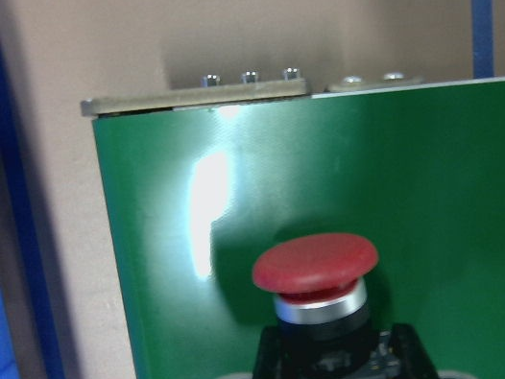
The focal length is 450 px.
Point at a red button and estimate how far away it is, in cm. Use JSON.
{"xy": [327, 261], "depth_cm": 13.7}
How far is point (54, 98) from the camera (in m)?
0.221
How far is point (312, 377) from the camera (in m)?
0.135
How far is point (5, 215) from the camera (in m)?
0.231
